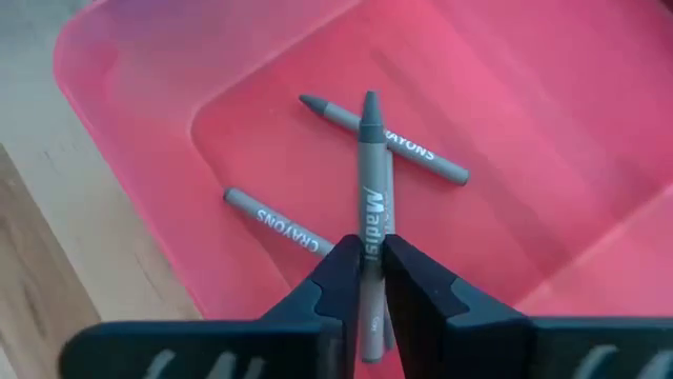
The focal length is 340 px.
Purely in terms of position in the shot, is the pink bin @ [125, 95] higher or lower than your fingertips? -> higher
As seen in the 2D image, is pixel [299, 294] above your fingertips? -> no
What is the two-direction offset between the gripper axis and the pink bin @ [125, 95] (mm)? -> 120 mm to the left / 41 mm up
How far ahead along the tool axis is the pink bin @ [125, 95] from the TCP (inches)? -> 3.1 in
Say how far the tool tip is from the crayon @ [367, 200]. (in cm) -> 1.8 cm
